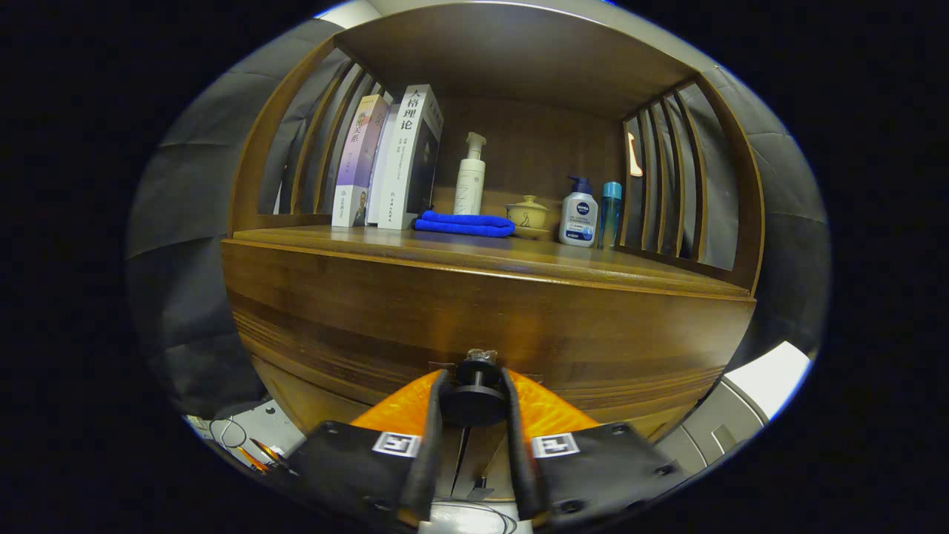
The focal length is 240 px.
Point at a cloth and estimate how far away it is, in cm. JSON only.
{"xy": [476, 225], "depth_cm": 32.6}
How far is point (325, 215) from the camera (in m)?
0.30
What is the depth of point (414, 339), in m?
0.14
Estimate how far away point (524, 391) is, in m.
0.11
